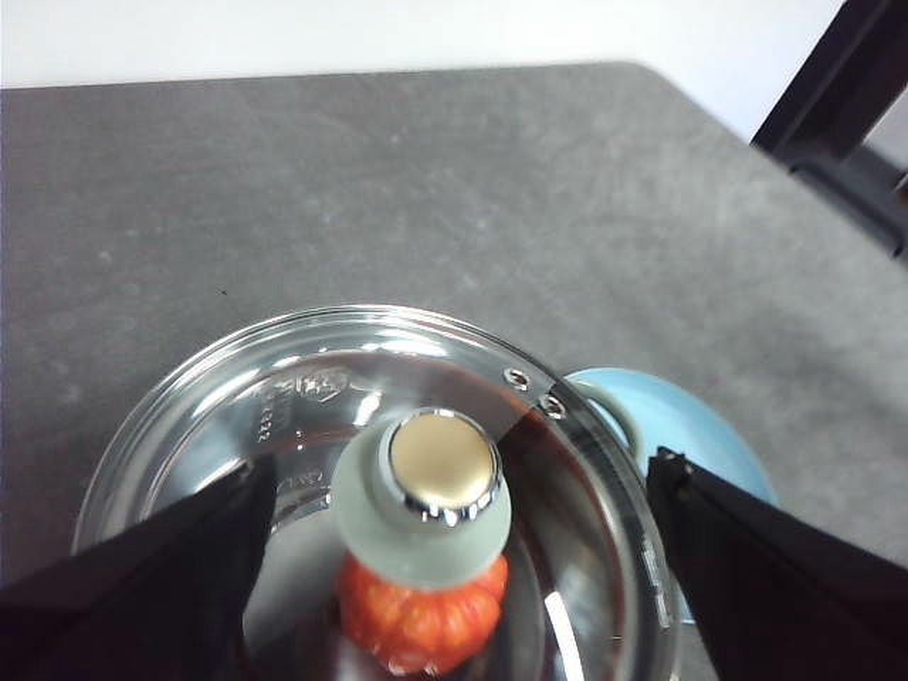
Prompt: If objects in the photo were listed from top to bottom, which of the lid knob at (440, 464) or the orange pumpkin at (417, 630) would come earlier?
Response: the lid knob

Prompt: If y counts upward from the bottom of the image, does max(y of the lid knob at (440, 464), y of the orange pumpkin at (417, 630)) equal the y of the lid knob at (440, 464)?
Response: yes

